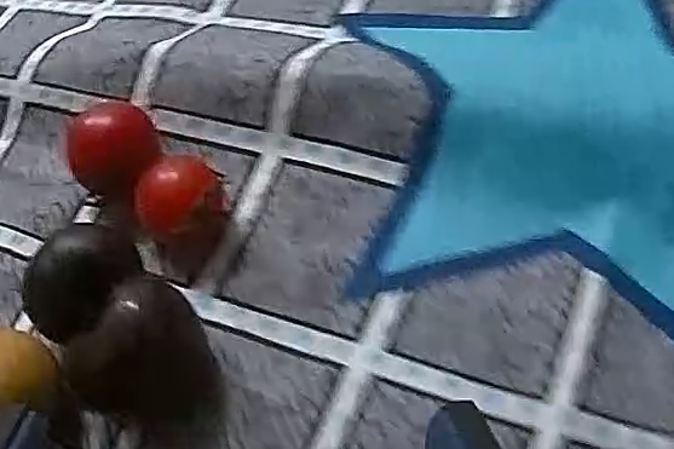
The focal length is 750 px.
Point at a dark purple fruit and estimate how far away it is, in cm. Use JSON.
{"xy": [73, 274], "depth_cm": 15.1}
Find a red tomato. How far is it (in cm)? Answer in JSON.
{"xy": [114, 138], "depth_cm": 17.2}
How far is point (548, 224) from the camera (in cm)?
14.7
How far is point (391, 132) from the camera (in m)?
0.165
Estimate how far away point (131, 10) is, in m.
0.220
